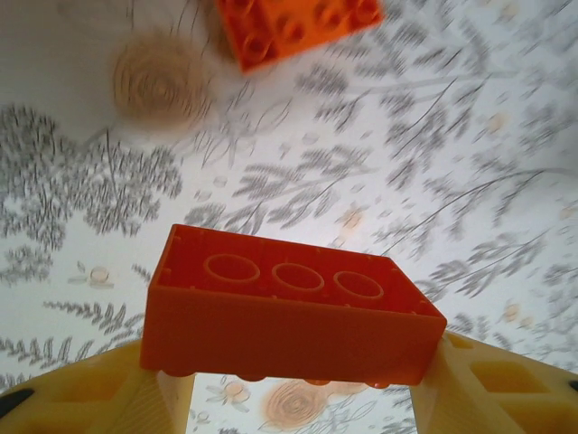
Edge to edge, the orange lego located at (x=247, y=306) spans 33 millimetres.
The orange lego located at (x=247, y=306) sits 69 millimetres from the camera.
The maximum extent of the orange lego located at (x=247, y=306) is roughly 62 millimetres.
